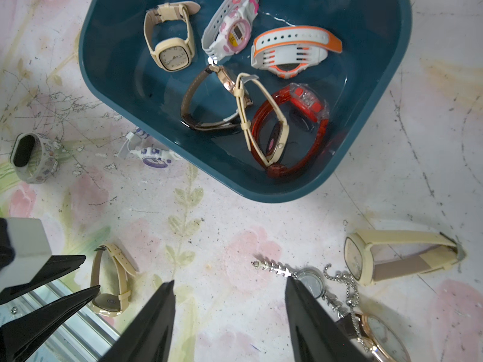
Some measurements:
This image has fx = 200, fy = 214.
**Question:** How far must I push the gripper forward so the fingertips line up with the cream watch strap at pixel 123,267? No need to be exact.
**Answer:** 106 millimeters

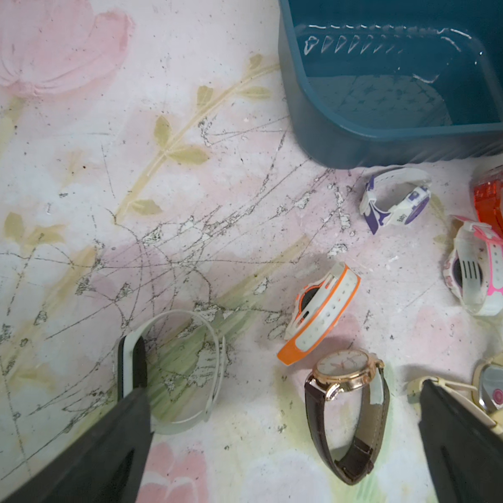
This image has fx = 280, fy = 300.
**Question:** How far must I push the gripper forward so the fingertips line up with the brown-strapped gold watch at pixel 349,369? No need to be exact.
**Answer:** 61 millimeters

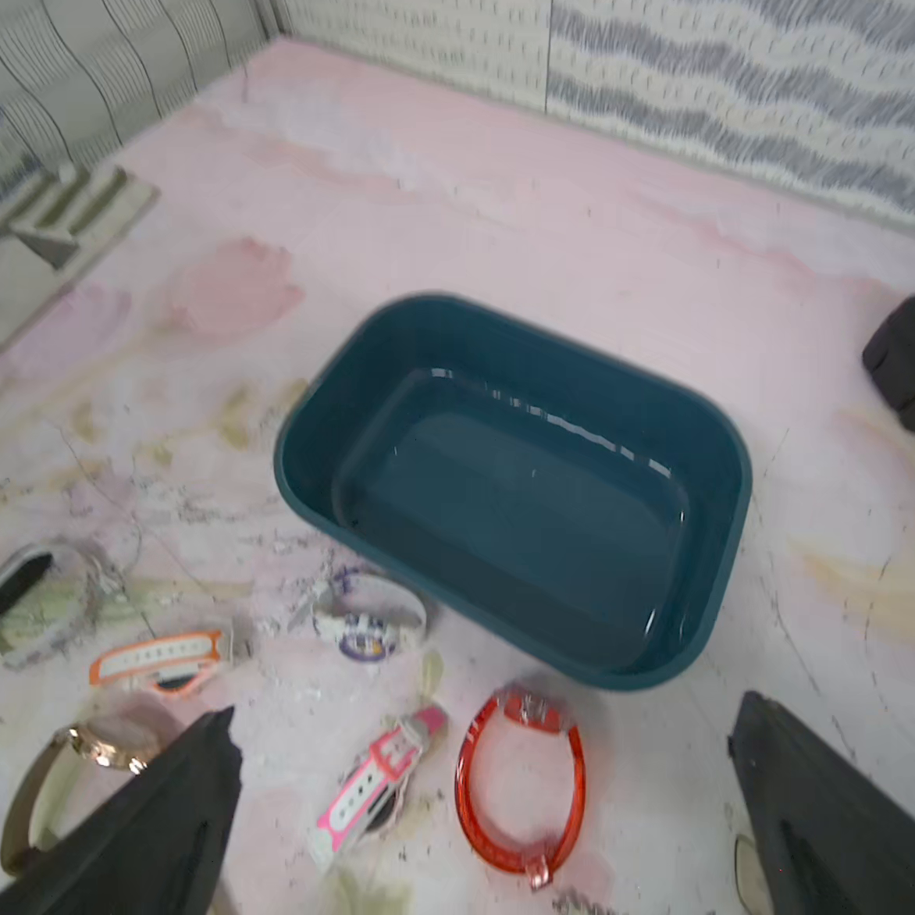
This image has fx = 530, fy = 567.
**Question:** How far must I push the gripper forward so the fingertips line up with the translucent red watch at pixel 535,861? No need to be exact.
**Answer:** 77 millimeters

